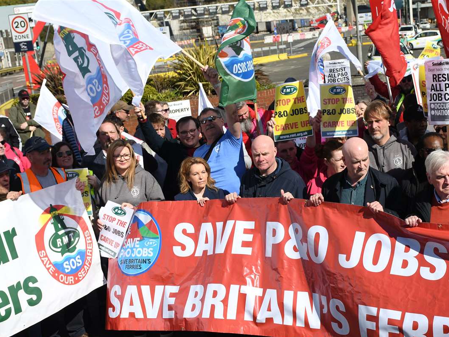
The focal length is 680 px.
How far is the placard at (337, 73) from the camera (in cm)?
735.2
